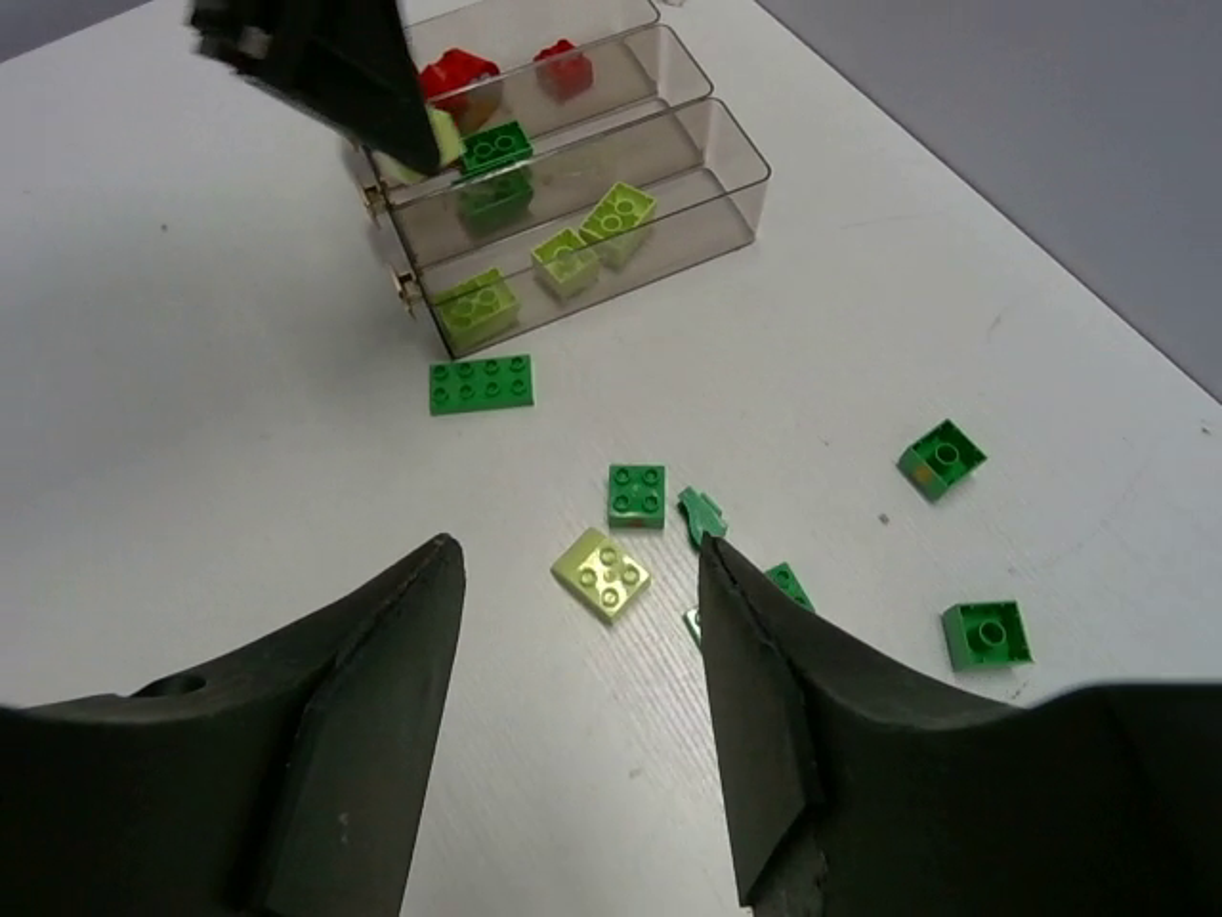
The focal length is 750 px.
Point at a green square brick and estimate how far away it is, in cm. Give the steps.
Position in the image: (986, 639)
Edges: (948, 642), (1023, 627)
Size in pixels = √((1023 - 948)² + (642 - 627)²) = 76 px
Physical size ≈ 3.8 cm
Distance = focal length × physical size / size in pixels = 750 × 3.8 / 76 = 37.5 cm
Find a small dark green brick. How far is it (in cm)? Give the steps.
Position in the image: (499, 383)
Edges: (430, 390), (531, 380)
Size in pixels = √((531 - 430)² + (390 - 380)²) = 101 px
Physical size ≈ 6.2 cm
Distance = focal length × physical size / size in pixels = 750 × 6.2 / 101 = 46.0 cm
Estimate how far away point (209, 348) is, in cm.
49.2
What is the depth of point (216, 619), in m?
0.417
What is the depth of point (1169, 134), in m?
0.399
